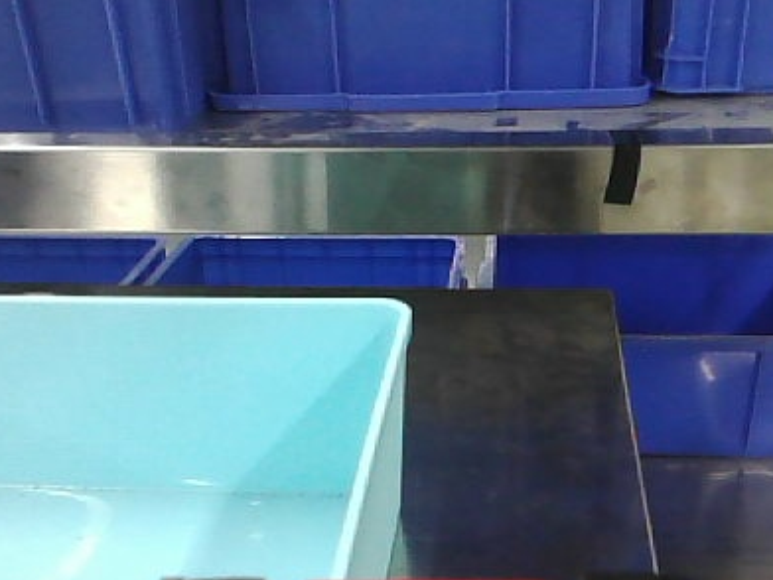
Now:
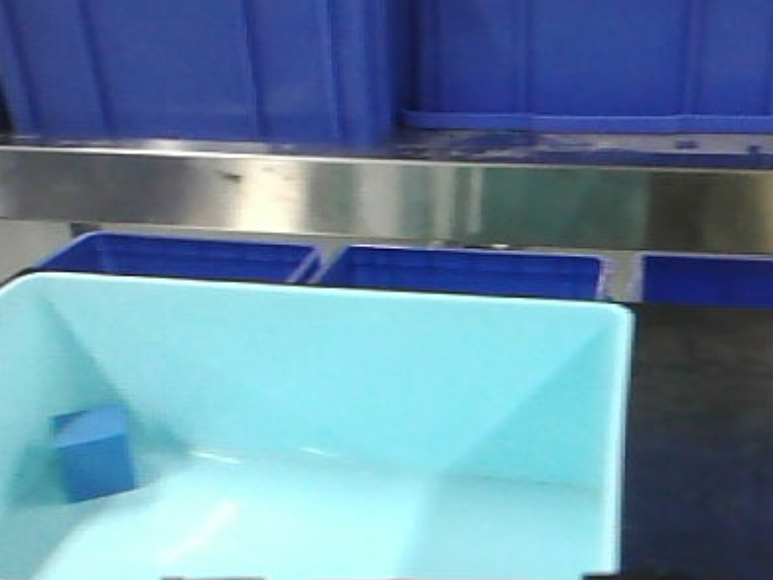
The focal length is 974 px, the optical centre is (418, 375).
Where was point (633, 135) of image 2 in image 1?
[453, 113]
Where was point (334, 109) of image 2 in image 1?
[127, 95]
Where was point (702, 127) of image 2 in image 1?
[524, 102]
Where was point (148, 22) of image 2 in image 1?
out of view
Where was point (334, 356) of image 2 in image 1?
[97, 371]
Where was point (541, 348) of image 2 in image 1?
[322, 351]
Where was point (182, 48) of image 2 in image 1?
out of view
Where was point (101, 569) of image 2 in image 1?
out of view
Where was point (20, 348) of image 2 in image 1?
out of view
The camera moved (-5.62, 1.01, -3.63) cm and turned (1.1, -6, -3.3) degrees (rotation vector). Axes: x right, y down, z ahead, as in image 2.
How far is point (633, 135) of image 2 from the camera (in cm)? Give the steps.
Match in image 1: (453, 113)
Lens distortion: small
With the camera's turn undone = (453, 113) rotated by (-1.1, 6, 3.3) degrees = (570, 136)
Parallax in x = 570 - 633 = -63 px
Pixels from centre = 570 - 418 = 152 px
Depth = (focal length · move right - pixels from centre · move ahead) / parallax = (974 · (-5.62) - 152 · (-3.63)) / (-63) = (-5473.88 - (-551.76)) / (-63) = -4922.12 / (-63) = 78.1 cm
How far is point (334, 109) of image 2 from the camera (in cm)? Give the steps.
Match in image 1: (127, 95)
Lens distortion: small
With the camera's turn undone = (127, 95) rotated by (-1.1, 6, 3.3) degrees = (252, 109)
Parallax in x = 252 - 334 = -82 px
Pixels from centre = 252 - 418 = -166 px
Depth = (focal length · move right - pixels from centre · move ahead) / parallax = (974 · (-5.62) - (-166) · (-3.63)) / (-82) = (-5473.88 - 602.58) / (-82) = -6076.46 / (-82) = 74.1 cm
